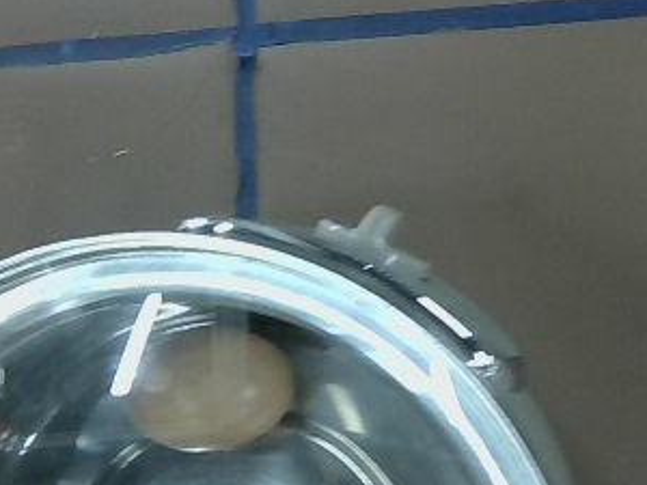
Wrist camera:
am i right that the spot at pixel <346, 453> is further from camera than the spot at pixel <42, 57>
Write 1 for yes and 0 for no.
0
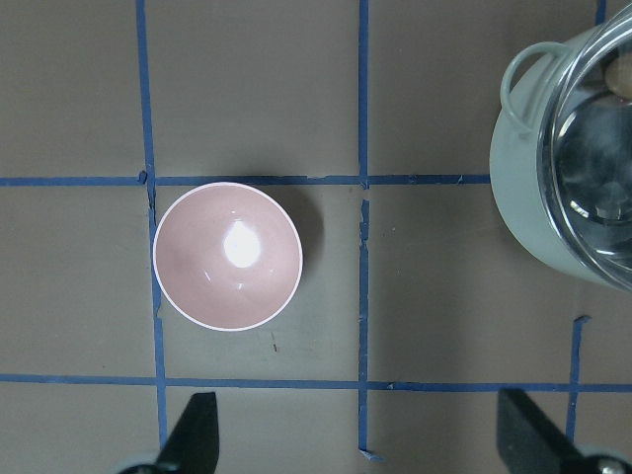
am i right that the spot at pixel <299, 51> is further from camera than the spot at pixel <570, 46>
Write 1 for yes and 0 for no.
1
